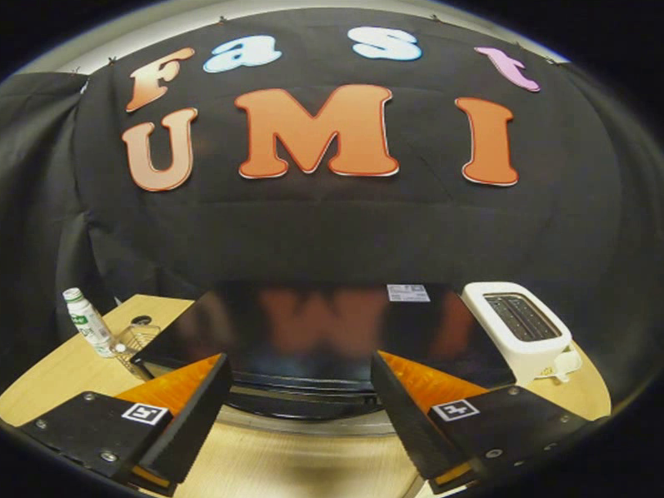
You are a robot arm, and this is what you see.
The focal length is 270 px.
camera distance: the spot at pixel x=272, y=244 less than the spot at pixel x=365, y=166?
no

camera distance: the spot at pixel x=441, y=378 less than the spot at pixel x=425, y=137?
yes

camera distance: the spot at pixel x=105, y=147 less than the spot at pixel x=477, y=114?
no

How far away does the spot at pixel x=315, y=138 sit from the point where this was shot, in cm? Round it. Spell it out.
sixty-one centimetres

